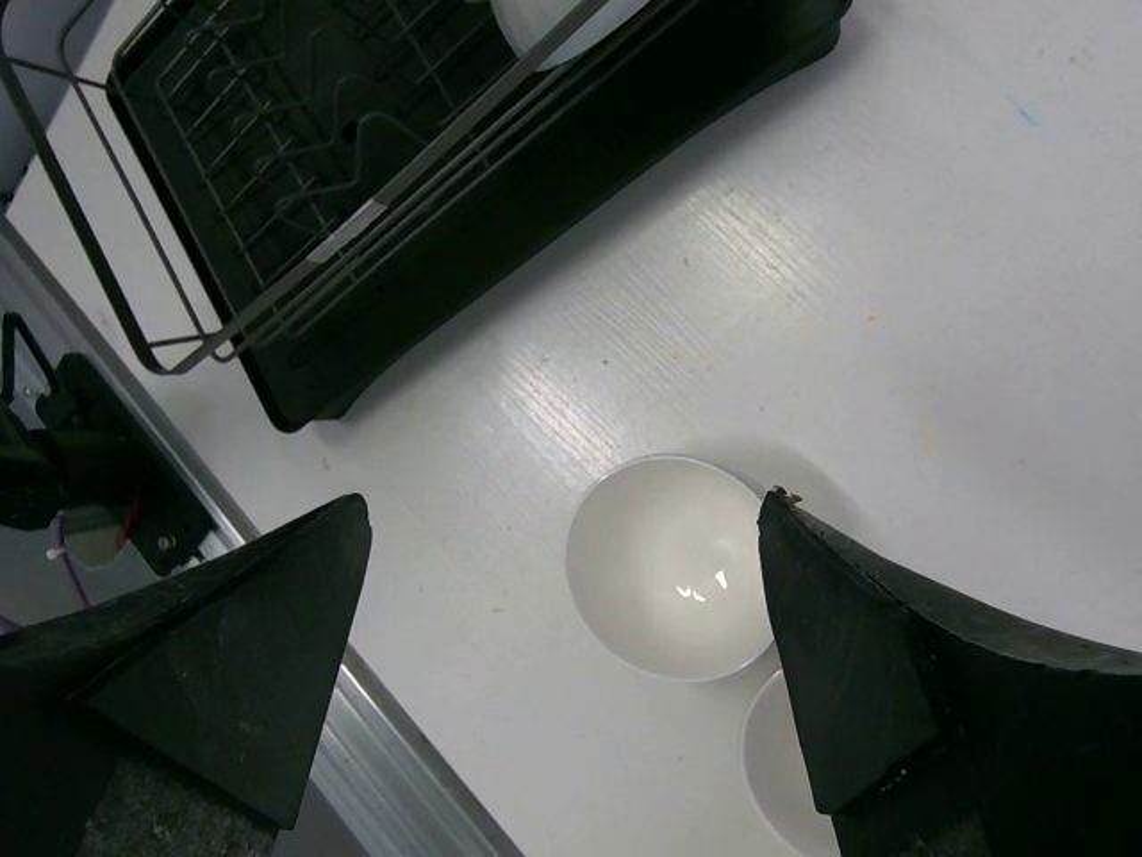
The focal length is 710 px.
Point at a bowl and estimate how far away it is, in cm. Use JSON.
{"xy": [664, 563], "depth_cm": 42.5}
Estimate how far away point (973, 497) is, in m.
0.366
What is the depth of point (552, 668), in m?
0.456
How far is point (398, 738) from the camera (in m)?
0.497
